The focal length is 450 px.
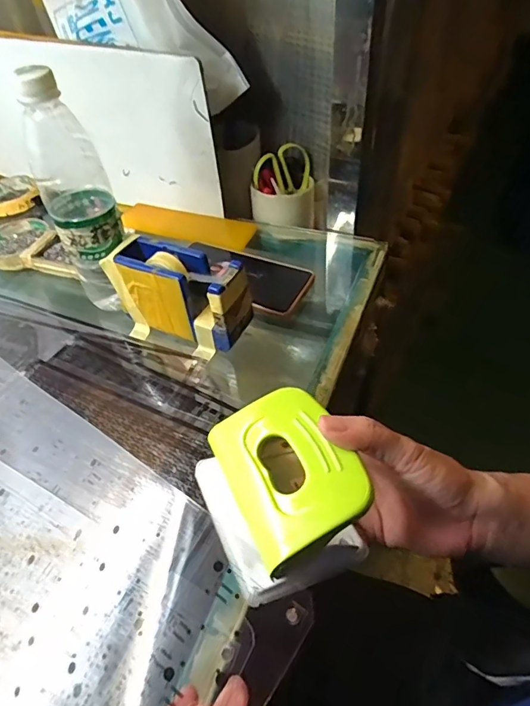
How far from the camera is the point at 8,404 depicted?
0.415 m

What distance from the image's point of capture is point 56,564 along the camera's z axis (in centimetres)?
28.5

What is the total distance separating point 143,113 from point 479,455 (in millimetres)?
1116

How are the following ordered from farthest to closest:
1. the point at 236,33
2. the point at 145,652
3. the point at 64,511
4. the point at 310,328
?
the point at 310,328
the point at 236,33
the point at 64,511
the point at 145,652

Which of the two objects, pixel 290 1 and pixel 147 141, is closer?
pixel 290 1

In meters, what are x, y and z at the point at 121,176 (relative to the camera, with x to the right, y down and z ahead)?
(-0.200, -0.246, 0.630)

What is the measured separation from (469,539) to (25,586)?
277 mm

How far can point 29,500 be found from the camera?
1.086 ft

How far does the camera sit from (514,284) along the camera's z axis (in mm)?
1584

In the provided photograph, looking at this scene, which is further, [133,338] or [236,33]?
[236,33]

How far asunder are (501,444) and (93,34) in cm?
121.9

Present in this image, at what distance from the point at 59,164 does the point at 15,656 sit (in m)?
0.392

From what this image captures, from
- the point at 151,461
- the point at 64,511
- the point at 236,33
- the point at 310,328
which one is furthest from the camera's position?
the point at 310,328

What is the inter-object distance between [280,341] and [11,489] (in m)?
0.417

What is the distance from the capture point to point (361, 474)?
242 millimetres

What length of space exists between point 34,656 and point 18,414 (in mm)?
209

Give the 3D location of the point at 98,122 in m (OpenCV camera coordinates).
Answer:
(-0.213, -0.294, 0.579)

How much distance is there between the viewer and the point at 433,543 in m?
0.276

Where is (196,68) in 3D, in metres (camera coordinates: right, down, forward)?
(-0.070, -0.293, 0.466)

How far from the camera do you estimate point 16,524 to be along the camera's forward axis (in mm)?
320

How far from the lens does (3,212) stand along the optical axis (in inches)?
26.38

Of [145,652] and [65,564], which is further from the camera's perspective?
[65,564]

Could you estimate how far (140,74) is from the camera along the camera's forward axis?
50.2 cm
